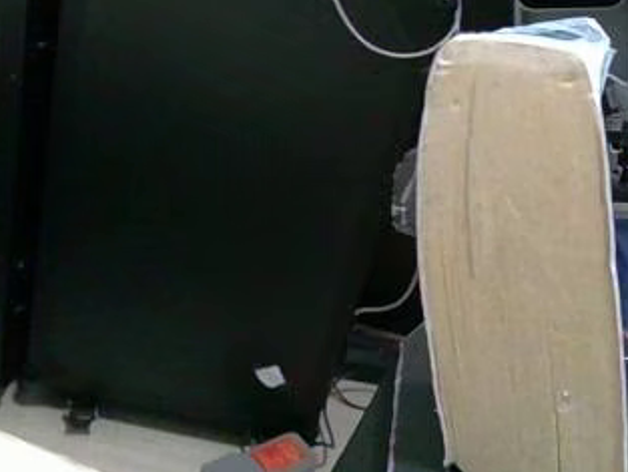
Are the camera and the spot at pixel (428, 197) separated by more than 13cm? No
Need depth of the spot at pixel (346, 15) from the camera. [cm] ~103.6cm
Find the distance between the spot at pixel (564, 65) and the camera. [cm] ~6.7cm
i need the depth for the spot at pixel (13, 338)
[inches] ~47.8in
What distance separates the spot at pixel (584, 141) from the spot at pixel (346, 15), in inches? ~39.6in
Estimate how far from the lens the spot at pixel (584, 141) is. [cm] ~6.7cm
